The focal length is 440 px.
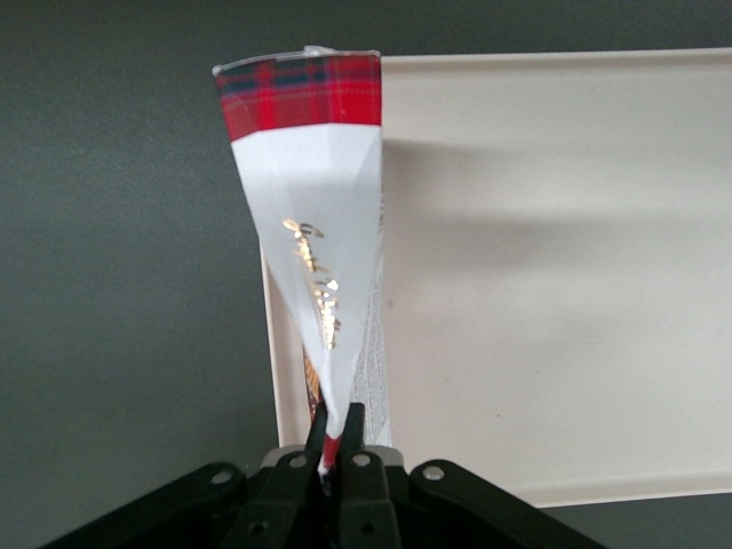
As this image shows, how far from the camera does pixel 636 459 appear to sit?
0.961 feet

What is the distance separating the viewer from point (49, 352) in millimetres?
254

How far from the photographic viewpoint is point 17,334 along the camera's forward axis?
0.822ft

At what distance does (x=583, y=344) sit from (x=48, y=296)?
0.316 metres

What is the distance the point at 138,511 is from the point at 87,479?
22.7cm

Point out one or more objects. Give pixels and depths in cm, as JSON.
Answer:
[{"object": "box", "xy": [315, 229], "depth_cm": 12.5}, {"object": "tray", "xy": [549, 287], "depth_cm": 26.5}]

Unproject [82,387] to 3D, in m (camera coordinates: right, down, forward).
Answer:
(-0.169, 0.063, 0.260)

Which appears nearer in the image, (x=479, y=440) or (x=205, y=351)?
(x=205, y=351)

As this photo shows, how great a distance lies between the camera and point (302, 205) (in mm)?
124

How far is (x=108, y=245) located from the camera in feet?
0.799

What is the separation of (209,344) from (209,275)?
0.042 m

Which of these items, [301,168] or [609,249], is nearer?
[301,168]

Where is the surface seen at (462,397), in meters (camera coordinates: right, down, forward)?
(0.058, 0.073, 0.275)

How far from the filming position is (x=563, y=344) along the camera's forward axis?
27.3 centimetres

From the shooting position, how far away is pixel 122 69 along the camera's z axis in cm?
22.6

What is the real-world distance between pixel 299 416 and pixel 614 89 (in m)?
0.261

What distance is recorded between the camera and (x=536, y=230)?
25.7 cm

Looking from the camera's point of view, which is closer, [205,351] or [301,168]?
[301,168]
